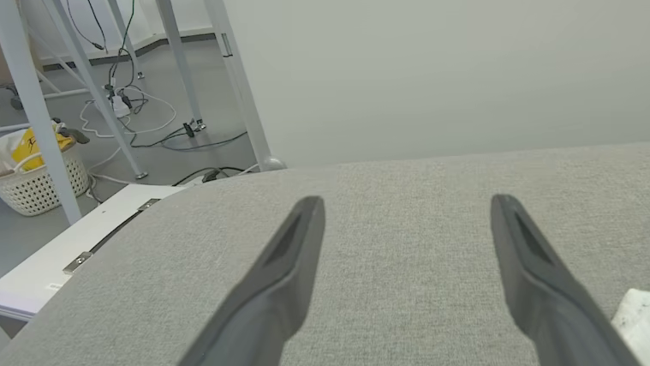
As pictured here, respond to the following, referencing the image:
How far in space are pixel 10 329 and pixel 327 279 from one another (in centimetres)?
70.3

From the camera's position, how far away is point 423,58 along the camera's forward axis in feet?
1.92

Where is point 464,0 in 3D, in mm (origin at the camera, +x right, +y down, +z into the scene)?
(182, -241, 526)

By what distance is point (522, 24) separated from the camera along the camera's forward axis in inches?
20.54

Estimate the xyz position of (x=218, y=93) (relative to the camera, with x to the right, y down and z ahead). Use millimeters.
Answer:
(-484, -419, 2029)

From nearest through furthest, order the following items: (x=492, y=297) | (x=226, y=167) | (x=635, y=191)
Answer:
1. (x=492, y=297)
2. (x=635, y=191)
3. (x=226, y=167)

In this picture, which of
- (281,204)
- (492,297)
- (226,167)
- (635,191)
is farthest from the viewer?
(226,167)

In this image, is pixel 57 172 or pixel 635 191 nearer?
pixel 635 191

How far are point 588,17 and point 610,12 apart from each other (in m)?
0.03

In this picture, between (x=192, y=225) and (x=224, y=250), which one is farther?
(x=192, y=225)

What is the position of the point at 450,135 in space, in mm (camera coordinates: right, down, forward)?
(197, -77, 640)

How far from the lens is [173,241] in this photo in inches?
15.06

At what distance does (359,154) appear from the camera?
0.70 meters

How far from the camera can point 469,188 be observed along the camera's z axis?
0.34m

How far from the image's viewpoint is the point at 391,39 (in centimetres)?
58.2

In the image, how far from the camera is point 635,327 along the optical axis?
0.605ft

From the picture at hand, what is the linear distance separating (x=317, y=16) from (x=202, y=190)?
29.6 cm

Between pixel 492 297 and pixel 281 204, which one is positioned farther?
pixel 281 204

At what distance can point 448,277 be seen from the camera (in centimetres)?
25.8

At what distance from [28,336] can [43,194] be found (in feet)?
3.67

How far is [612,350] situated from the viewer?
0.06 meters

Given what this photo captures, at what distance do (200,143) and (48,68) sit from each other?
1.93 m

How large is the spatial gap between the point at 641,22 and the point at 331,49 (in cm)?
41.9
